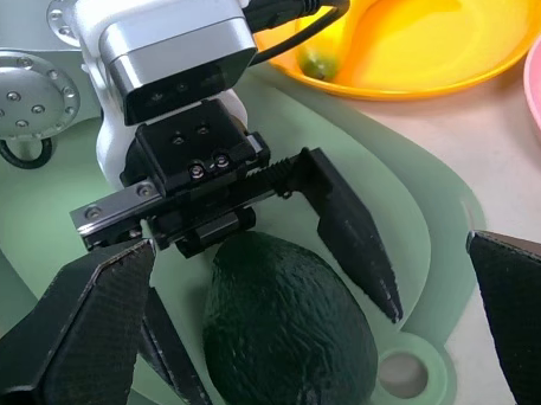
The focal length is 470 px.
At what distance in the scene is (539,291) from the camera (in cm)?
7.5

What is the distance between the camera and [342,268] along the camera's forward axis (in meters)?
0.19

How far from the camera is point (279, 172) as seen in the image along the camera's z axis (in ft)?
0.66

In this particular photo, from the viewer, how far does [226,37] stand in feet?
0.42

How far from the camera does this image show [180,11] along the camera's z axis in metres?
0.13

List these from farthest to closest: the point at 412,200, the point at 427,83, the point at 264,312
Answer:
the point at 427,83 → the point at 412,200 → the point at 264,312

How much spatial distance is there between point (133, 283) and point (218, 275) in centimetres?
8.7

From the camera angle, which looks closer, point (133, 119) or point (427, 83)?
point (133, 119)

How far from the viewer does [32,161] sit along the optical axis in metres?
0.26

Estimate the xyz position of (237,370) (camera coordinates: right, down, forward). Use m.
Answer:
(-0.010, 0.053, 0.146)

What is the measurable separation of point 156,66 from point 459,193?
0.17 m

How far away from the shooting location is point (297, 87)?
0.28 m

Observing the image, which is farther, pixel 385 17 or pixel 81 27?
pixel 385 17

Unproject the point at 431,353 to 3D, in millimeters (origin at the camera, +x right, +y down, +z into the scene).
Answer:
(64, 60, 183)

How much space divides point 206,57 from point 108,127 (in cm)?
6.6

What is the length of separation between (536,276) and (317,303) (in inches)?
3.23

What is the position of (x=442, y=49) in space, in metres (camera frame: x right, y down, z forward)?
(0.108, -0.096, 0.295)

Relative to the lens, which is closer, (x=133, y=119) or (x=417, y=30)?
(x=133, y=119)

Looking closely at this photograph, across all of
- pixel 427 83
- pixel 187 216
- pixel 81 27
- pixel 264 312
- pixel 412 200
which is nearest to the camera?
pixel 81 27

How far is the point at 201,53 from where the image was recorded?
0.13 meters

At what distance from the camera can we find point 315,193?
0.19 metres

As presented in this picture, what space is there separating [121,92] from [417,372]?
0.15 meters

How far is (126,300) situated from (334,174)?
0.386 feet
